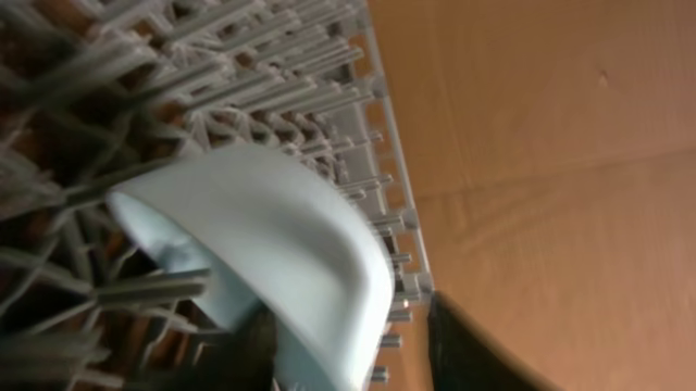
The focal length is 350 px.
**Left of the end effector or right of it, where's the dishwasher rack at x=148, y=82?**
left

**Does the TCP fall short of the dishwasher rack at x=148, y=82 after 30 cm along its heading? Write 1 for yes and 0 for no.**
0

**Robot, how far up or down in your own frame do you need to shift to line up with the dishwasher rack at x=148, y=82, in centimeters? Leave out the unit. Positive means down.**
-4.1

